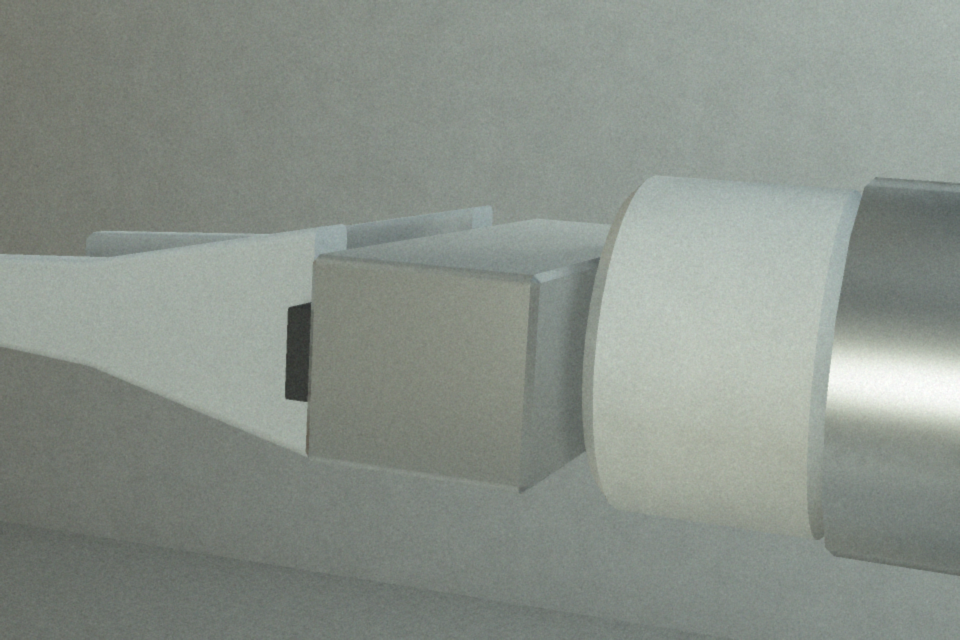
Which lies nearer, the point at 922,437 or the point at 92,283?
the point at 922,437

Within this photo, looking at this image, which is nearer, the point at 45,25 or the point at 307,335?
the point at 307,335

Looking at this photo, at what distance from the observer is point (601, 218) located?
2523 millimetres

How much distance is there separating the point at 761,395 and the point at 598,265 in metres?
0.039

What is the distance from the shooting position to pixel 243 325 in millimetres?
277

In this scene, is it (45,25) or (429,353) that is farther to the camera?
(45,25)

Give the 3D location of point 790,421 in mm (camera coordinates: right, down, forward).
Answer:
(53, 17, 252)

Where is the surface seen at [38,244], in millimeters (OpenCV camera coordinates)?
(-871, -149, 2929)

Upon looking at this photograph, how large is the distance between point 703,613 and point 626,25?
1.018m

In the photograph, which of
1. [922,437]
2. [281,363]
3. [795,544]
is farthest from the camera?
[795,544]

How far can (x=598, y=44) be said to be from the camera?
8.105ft

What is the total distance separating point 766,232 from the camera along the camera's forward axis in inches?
10.30

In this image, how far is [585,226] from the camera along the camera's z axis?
34.3 centimetres

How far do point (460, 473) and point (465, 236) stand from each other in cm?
6.8

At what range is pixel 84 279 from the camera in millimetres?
292

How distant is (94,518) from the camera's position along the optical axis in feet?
9.853

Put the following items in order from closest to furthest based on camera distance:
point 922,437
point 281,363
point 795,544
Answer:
point 922,437
point 281,363
point 795,544

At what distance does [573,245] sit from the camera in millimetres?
295

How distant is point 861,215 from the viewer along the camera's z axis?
258 millimetres

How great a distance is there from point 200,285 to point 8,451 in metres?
2.928

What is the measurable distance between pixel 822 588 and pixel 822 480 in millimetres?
2353

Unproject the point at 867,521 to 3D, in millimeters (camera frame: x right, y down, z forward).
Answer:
(66, 35, 255)
